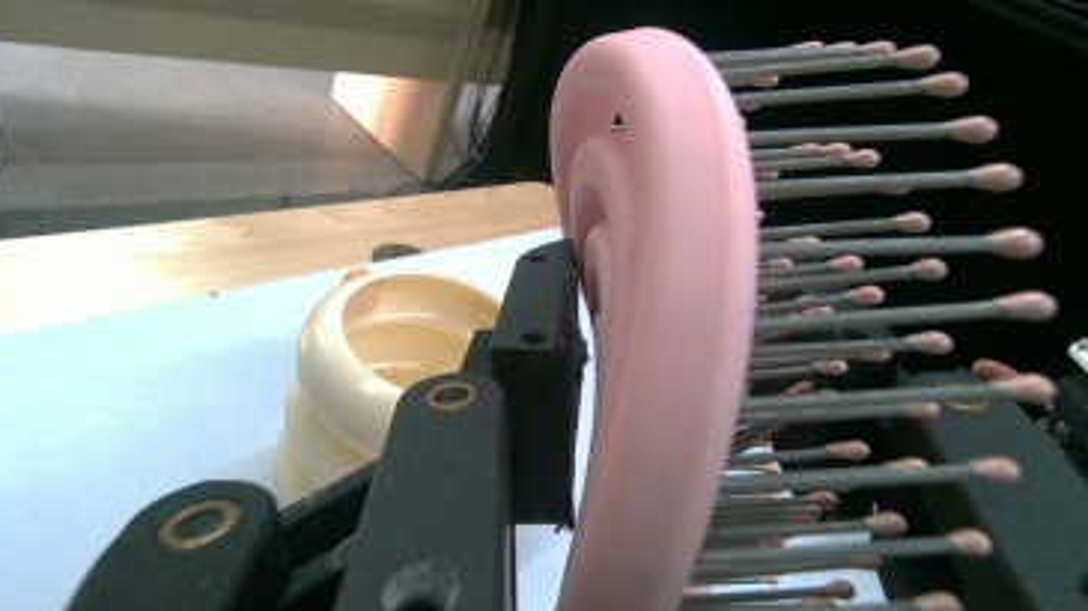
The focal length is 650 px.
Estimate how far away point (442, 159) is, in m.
1.924
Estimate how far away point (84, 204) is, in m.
1.368
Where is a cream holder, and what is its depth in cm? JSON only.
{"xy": [394, 323], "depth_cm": 30.4}
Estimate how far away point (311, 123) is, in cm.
200.8
